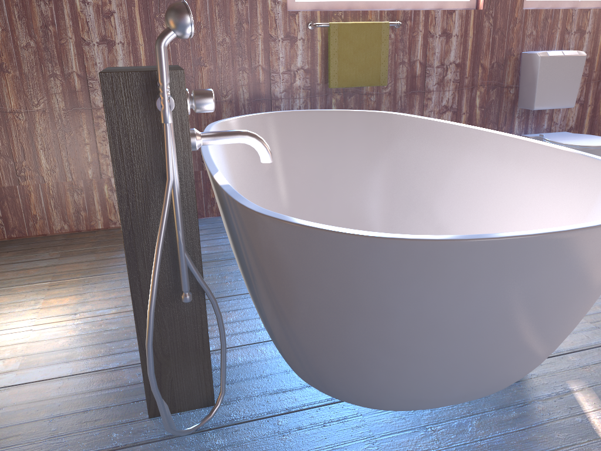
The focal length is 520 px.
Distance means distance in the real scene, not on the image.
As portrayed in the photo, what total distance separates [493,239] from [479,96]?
272cm

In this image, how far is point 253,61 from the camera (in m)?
2.98

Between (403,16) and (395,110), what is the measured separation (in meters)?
0.55

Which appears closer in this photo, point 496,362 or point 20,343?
point 496,362

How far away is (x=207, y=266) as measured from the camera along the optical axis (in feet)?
8.16

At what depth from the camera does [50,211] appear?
2.95 meters

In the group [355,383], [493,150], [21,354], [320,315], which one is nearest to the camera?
[320,315]

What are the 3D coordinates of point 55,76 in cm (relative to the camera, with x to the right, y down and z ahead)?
(-129, -79, 274)

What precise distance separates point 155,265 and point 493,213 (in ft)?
4.44

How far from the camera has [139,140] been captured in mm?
1242

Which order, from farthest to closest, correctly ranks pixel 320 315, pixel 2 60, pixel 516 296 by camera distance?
pixel 2 60 → pixel 320 315 → pixel 516 296

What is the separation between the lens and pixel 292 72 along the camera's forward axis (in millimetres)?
3057

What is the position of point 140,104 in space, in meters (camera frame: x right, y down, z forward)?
(-0.37, -0.28, 1.22)

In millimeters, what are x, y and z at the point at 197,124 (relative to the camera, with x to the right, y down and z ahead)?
(-595, -585, 3007)

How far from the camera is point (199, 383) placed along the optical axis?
1.50 metres

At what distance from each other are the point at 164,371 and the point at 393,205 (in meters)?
1.51

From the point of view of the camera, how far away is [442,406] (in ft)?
4.74

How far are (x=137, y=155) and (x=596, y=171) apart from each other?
52.3 inches

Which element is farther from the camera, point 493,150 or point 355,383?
point 493,150

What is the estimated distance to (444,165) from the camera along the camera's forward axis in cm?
231

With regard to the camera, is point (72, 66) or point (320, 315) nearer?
point (320, 315)

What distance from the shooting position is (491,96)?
11.3 feet

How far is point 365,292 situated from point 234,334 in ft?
3.06
